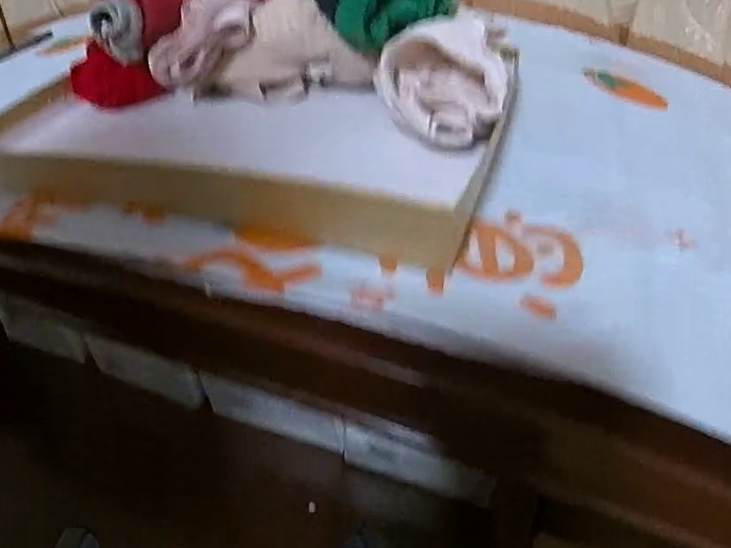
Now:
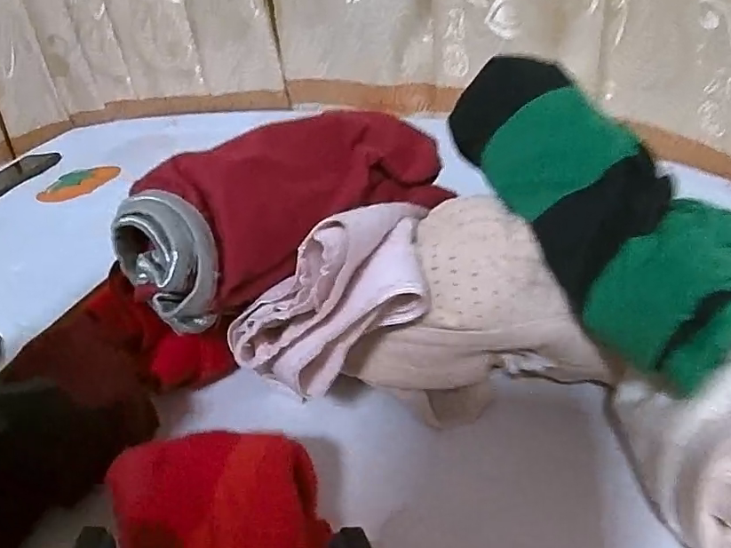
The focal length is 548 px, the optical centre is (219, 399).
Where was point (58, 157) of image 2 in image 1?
[49, 34]
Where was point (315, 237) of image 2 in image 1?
[188, 2]
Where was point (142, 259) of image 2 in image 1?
[103, 21]
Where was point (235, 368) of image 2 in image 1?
[155, 88]
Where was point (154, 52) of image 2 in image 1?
out of view
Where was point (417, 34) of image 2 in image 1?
out of view
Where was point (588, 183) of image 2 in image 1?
out of view
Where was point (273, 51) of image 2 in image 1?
out of view
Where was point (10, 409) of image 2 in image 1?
moved
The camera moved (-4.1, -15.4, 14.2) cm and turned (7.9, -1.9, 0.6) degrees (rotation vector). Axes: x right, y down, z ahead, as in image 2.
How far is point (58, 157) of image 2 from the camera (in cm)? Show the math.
In image 1: (49, 34)
Lens distortion: too large to triangulate
Estimated depth ≈ 57.5 cm
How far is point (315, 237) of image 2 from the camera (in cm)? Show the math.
In image 1: (188, 2)
Lens distortion: too large to triangulate
Estimated depth ≈ 15.8 cm
